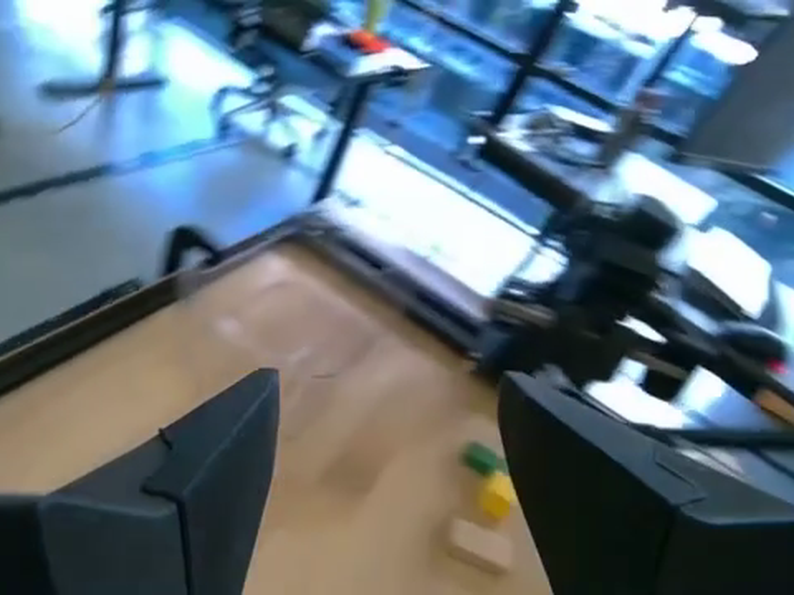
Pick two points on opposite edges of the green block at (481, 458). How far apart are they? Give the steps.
True span ~ 4.1 cm
Edge pixels: (466, 448), (499, 470)
Span in pixels = sqrt((499 - 466)**2 + (470 - 448)**2) = 40 px
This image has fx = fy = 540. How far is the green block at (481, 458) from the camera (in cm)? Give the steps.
Depth = focal length * true span / span in pixels = 540 * 4.1 / 40 = 55.4 cm
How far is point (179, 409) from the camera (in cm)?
50.3
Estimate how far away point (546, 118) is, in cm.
123.6
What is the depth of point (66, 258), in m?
1.840
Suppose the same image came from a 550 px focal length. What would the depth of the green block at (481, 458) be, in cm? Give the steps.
Depth = focal length * true span / span in pixels = 550 * 4.1 / 40 = 56.4 cm
